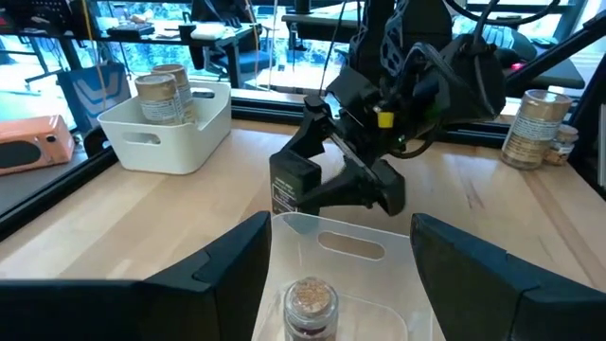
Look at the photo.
Which is the far one, the point at (458,266) or the point at (228,39)?
=> From the camera's viewpoint, the farther of the point at (458,266) and the point at (228,39) is the point at (228,39).
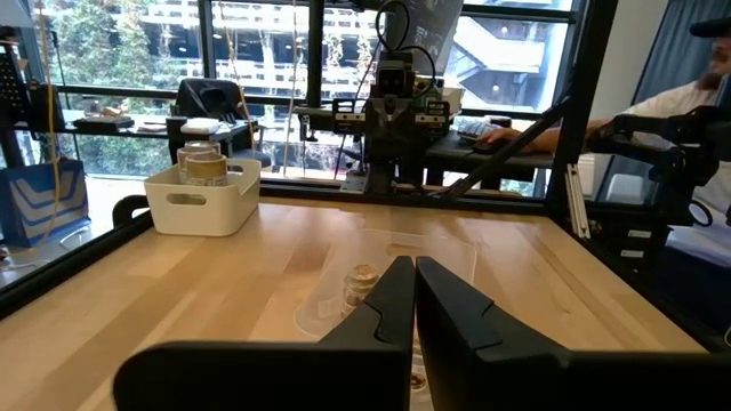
Which is the far one, the point at (294,299) or the point at (270,138)?
=> From the camera's viewpoint, the farther of the point at (294,299) and the point at (270,138) is the point at (270,138).
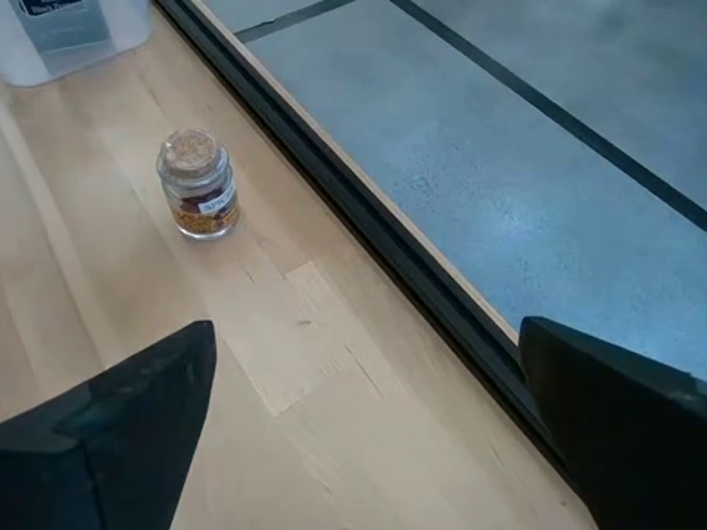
Which is the far one, the point at (176,348) or the point at (492,131)?
=> From the camera's viewpoint, the farther of the point at (176,348) and the point at (492,131) is the point at (492,131).
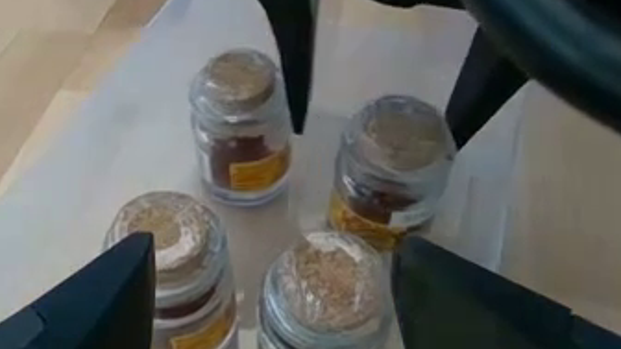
Which is the far one, the point at (237,287) or the point at (464,180)?
=> From the camera's viewpoint, the farther of the point at (237,287) and the point at (464,180) is the point at (464,180).
